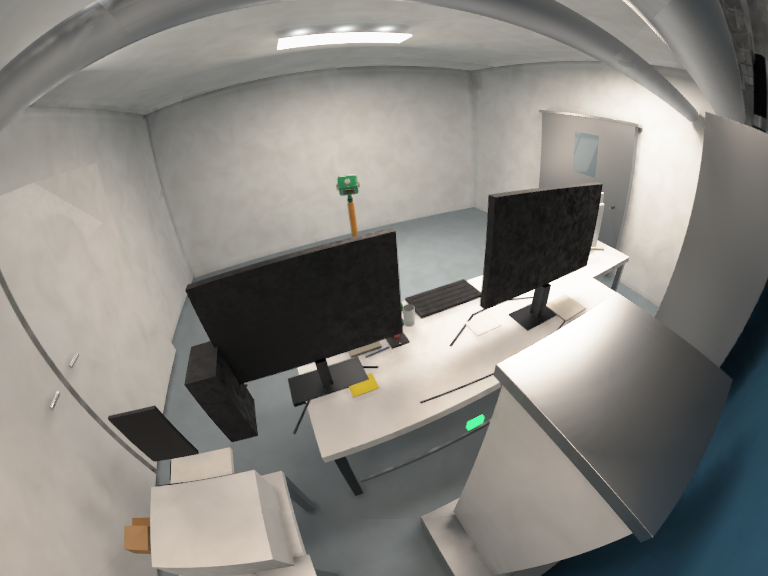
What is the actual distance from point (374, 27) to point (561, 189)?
2395 mm

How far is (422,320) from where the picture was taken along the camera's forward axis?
1958 millimetres

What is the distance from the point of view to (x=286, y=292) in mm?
1208

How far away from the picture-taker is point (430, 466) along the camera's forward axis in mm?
1768

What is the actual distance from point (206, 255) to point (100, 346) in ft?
10.915

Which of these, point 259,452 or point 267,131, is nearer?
point 259,452

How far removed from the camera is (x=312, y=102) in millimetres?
4033

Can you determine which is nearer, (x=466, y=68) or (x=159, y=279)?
(x=159, y=279)

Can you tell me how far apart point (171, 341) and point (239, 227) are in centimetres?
229.3

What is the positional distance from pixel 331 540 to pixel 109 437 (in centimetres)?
171.8

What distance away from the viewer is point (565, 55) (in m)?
2.503

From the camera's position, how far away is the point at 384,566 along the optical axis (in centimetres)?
118.6

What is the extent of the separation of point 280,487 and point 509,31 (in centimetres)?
419.4

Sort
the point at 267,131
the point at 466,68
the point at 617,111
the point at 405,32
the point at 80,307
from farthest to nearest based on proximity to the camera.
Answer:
the point at 466,68, the point at 267,131, the point at 617,111, the point at 405,32, the point at 80,307

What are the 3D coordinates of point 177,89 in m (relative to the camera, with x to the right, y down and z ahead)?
(-2.655, -2.553, 2.502)

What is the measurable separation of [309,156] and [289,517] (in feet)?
15.814

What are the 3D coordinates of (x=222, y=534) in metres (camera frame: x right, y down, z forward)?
(-0.638, 0.974, 0.744)

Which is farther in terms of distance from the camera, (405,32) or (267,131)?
(267,131)

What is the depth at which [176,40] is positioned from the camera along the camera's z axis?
4.066 feet

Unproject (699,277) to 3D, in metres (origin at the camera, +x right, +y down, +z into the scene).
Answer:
(1.325, -0.044, 0.720)

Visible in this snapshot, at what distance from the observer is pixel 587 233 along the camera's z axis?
5.505ft

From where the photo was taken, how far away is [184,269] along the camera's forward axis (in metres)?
4.245

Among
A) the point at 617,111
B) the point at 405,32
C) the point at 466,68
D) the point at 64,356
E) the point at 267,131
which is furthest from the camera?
the point at 466,68
